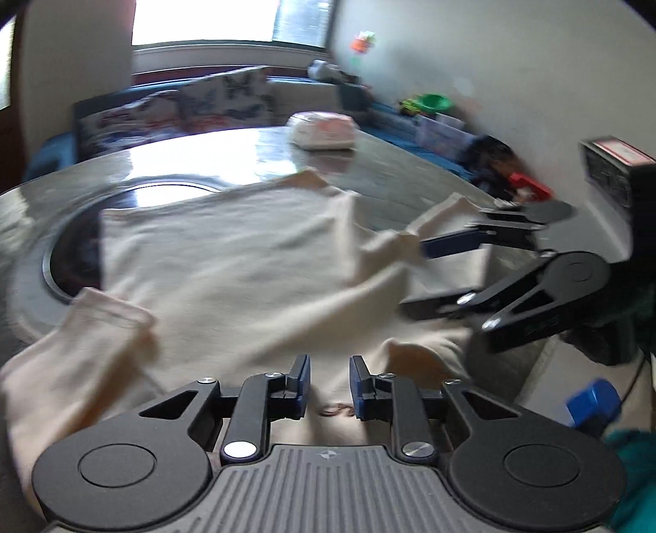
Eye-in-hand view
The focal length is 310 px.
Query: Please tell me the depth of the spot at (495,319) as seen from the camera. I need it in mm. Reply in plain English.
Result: Looks like 142 millimetres.
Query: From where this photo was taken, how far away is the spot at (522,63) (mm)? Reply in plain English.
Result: 1343 millimetres.
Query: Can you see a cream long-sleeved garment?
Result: Yes.
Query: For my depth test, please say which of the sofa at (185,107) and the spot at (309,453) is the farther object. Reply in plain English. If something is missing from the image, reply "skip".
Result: I think the sofa at (185,107).
